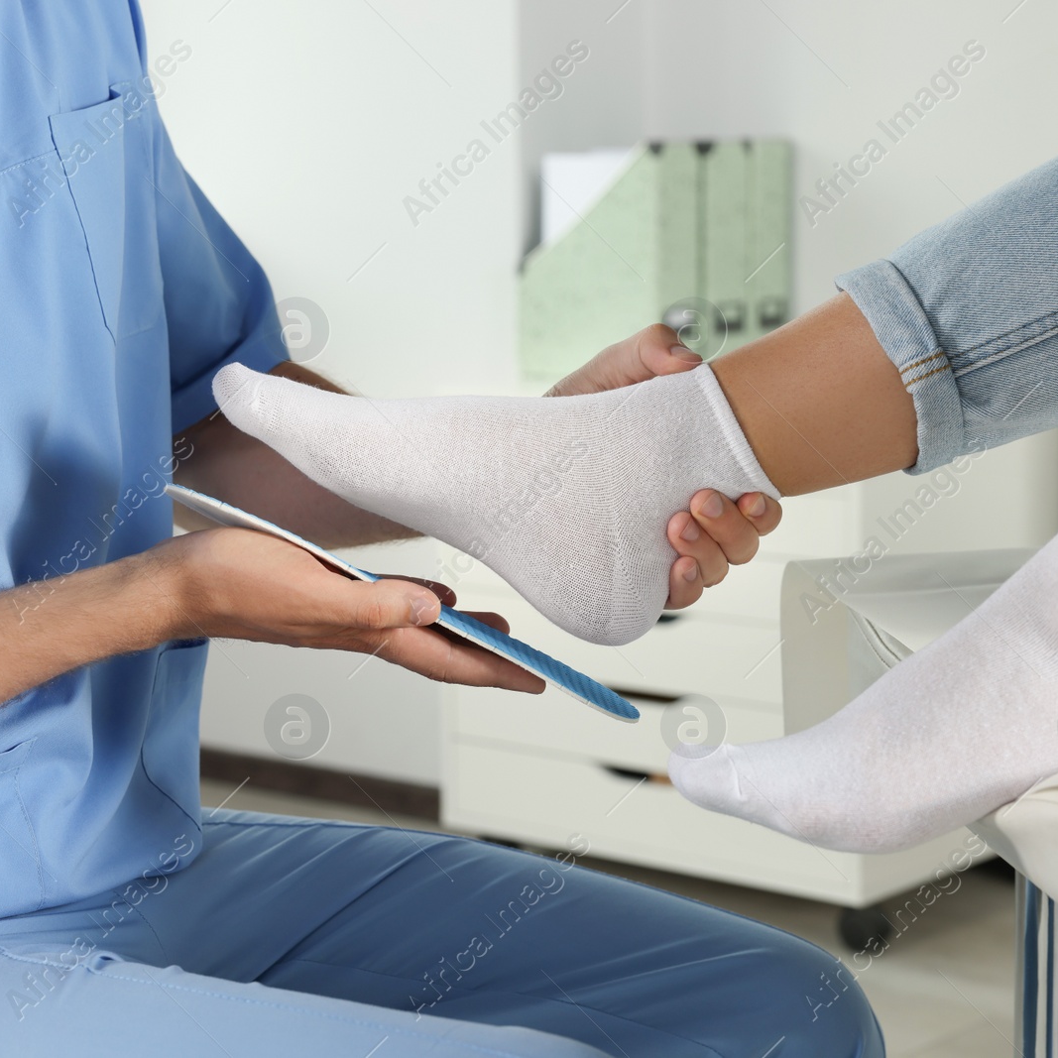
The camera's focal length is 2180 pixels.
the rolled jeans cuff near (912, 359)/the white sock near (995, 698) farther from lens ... The rolled jeans cuff
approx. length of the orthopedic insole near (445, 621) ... 22.5 centimetres
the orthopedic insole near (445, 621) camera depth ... 94.0 centimetres
